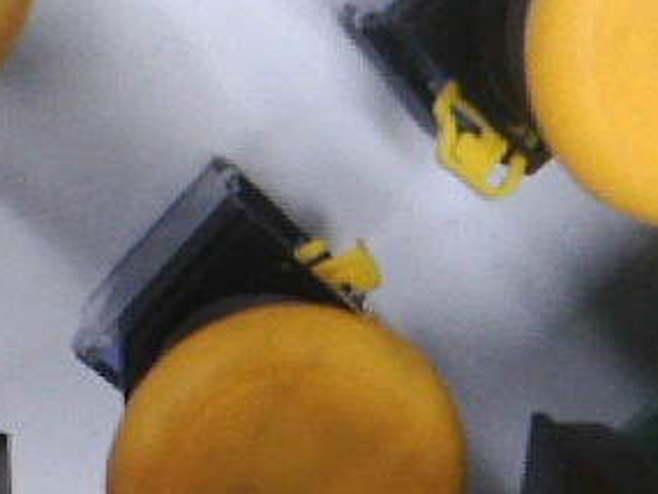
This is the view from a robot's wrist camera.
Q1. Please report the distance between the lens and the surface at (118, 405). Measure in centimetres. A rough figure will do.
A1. I'd say 19 cm.

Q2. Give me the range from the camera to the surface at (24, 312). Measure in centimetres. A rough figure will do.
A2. Roughly 18 cm from the viewpoint.

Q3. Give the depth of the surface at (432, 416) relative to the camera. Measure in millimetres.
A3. 118 mm from the camera.

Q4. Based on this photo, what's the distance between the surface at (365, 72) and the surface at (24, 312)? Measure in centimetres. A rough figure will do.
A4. They're about 7 cm apart.

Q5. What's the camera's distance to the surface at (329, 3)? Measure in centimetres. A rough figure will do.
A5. Somewhere near 18 cm.

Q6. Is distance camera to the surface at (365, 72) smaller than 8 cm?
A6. No.

